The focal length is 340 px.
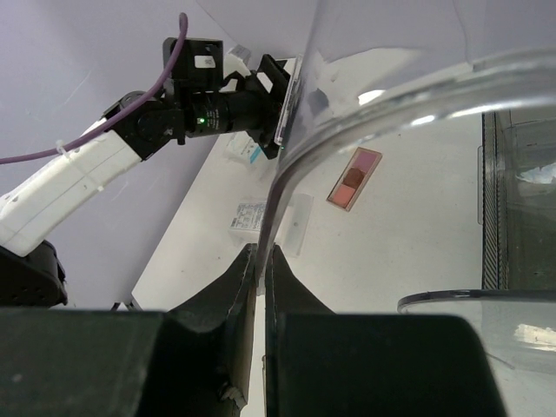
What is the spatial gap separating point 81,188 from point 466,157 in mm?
480

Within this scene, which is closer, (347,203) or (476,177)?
(476,177)

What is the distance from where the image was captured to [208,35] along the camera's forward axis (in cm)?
83.4

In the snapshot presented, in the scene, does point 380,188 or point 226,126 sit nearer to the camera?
point 226,126

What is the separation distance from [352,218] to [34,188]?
1.352ft

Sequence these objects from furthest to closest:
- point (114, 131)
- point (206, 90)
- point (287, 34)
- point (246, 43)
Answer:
point (246, 43) → point (287, 34) → point (206, 90) → point (114, 131)

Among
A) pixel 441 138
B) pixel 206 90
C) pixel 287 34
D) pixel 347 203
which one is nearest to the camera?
pixel 206 90

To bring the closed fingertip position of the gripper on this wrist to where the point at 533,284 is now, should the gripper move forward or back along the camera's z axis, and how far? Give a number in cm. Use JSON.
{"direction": "forward", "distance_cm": 19.1}

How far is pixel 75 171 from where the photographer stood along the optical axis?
0.379 metres

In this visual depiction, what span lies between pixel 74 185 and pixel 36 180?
0.038m

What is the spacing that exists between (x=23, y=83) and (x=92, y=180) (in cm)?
42.2

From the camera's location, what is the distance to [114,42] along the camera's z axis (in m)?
0.712

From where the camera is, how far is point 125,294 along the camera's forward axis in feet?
2.887

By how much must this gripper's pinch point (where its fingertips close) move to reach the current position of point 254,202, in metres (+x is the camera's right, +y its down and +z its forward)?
(-0.038, -0.036, 0.476)

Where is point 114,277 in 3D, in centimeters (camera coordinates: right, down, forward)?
(-41.1, 16.0, 84.8)

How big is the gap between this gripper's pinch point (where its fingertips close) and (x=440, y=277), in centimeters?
33.1

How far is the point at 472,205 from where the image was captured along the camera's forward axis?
41.5cm

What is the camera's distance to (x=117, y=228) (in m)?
0.822

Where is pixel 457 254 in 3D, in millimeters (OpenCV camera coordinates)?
(214, 49, 403)

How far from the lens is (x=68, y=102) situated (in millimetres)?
691

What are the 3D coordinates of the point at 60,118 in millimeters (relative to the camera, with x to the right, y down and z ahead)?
(-446, -195, 689)

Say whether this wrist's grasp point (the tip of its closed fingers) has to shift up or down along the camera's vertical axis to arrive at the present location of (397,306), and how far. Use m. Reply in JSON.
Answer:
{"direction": "down", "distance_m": 0.098}

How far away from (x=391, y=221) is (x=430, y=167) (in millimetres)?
93

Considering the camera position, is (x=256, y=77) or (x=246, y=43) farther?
(x=246, y=43)

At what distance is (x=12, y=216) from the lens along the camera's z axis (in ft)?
1.208

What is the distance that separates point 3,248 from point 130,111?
207 millimetres

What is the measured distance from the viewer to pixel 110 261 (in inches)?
32.77
